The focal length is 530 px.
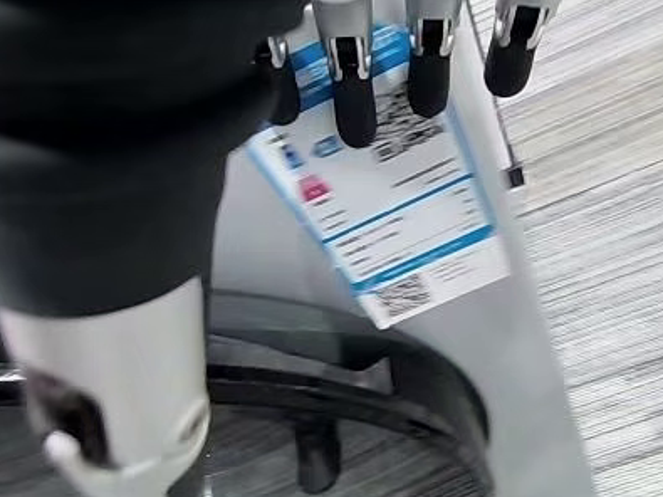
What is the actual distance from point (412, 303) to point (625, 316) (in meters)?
0.53

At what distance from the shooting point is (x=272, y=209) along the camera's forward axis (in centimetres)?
21.1

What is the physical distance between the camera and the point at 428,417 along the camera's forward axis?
0.26 m

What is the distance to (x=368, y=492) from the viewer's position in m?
0.33

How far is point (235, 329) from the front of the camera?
241 mm

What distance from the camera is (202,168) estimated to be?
6.6 centimetres

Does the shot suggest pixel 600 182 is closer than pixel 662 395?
No

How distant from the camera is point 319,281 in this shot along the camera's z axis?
23.8cm

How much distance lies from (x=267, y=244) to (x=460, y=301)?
0.321ft

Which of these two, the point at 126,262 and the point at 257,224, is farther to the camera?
the point at 257,224

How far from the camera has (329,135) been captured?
0.19m

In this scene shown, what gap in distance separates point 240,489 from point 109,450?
9.59 inches

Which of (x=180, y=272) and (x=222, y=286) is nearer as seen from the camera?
(x=180, y=272)

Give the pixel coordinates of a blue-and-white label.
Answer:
(388, 200)

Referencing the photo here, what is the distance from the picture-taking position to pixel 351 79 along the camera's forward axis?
0.15 m

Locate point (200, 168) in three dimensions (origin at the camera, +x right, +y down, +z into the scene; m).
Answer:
(-0.016, -0.010, 0.066)

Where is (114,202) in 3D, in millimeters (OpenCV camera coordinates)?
(-24, -5, 62)
